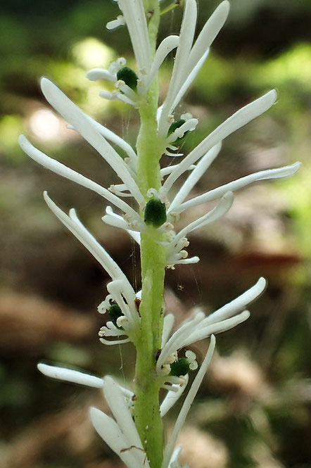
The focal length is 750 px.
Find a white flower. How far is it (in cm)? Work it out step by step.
Pixel: (111, 268)
Endpoints: (45, 192), (129, 340)
Apparent size = √((129 - 45)² + (340 - 192)²) = 170 px
Actual size ≈ 1.2 cm
Distance = focal length · actual size / apparent size = 750 · 1.2 / 170 = 5.3 cm
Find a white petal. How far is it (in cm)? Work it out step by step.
Pixel: (89, 133)
Endpoints: (42, 78), (143, 199)
Apparent size = √((143 - 42)² + (199 - 78)²) = 158 px
Actual size ≈ 1.1 cm
Distance = focal length · actual size / apparent size = 750 · 1.1 / 158 = 5.2 cm
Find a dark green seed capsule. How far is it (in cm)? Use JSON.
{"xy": [155, 212], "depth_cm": 5.2}
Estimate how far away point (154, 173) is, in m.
0.054
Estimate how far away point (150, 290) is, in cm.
5.4
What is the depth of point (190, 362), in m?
0.055
